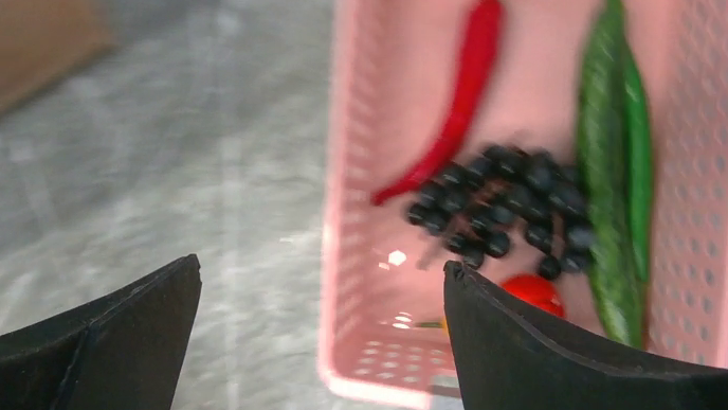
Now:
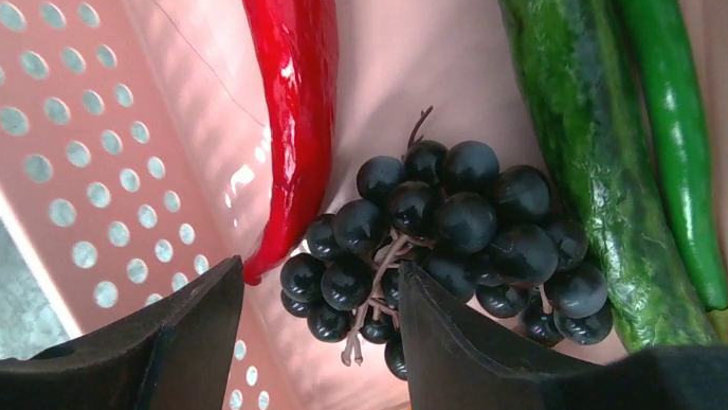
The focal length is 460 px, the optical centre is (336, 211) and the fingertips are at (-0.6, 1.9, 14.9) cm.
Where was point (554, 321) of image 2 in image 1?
[558, 260]
